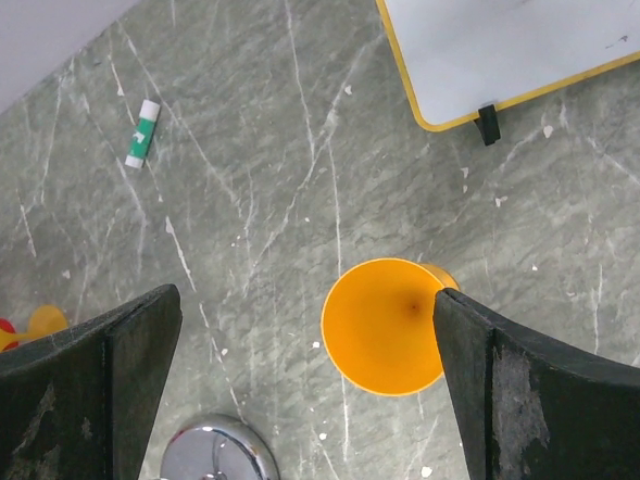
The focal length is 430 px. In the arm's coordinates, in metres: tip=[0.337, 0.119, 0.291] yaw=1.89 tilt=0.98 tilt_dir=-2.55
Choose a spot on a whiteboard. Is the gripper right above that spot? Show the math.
Whiteboard: at (473, 47)
Going straight down, the gripper lands at: (395, 279)
Offset right in the picture ≈ 0.047 m
Offset up in the picture ≈ 0.186 m
Picture right, in the arm's axes = (cos(yaw), sin(yaw)) = (cos(1.89), sin(1.89)) = (-0.314, 0.949)
Picture up, in the arm's axes = (-sin(yaw), cos(yaw)) = (-0.949, -0.314)
Move = offset right × picture right + offset up × picture up = 0.047 × (-0.314, 0.949) + 0.186 × (-0.949, -0.314) = (-0.191, -0.014) m
Goal = tip + move = (0.337, 0.119) + (-0.191, -0.014) = (0.146, 0.105) m
Distance to move = √((-0.191)² + (-0.014)²) = 0.192 m
Lined up (within 0.02 m)? 0.192 ≥ 0.02, so no
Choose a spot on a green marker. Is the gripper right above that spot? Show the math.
Green marker: at (139, 144)
Going straight down, the gripper lands at: (395, 279)
Offset right in the picture ≈ -0.334 m
Offset up in the picture ≈ 0.150 m
Picture right, in the arm's axes = (cos(yaw), sin(yaw)) = (cos(1.89), sin(1.89)) = (-0.314, 0.949)
Picture up, in the arm's axes = (-sin(yaw), cos(yaw)) = (-0.949, -0.314)
Move = offset right × picture right + offset up × picture up = -0.334 × (-0.314, 0.949) + 0.150 × (-0.949, -0.314) = (-0.037, -0.364) m
Goal = tip + move = (0.337, 0.119) + (-0.037, -0.364) = (0.300, -0.245) m
Distance to move = √((-0.037)² + (-0.364)²) = 0.366 m
Lined up (within 0.02 m)? 0.366 ≥ 0.02, so no
